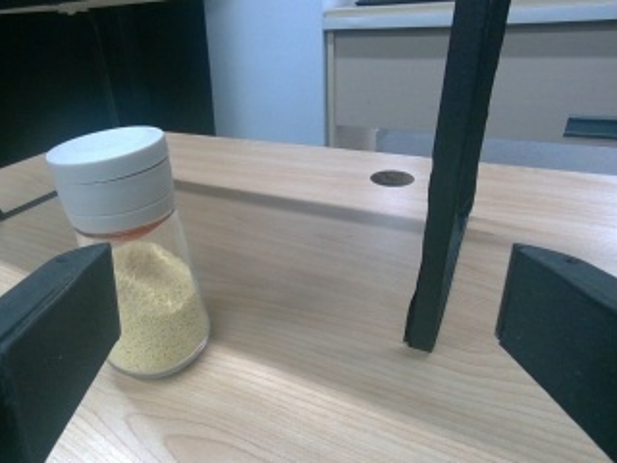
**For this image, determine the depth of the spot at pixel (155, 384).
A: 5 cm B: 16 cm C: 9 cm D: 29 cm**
D: 29 cm

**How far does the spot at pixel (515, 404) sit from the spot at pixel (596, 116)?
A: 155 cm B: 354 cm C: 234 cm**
A: 155 cm

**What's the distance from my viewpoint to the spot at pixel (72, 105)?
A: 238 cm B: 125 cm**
B: 125 cm

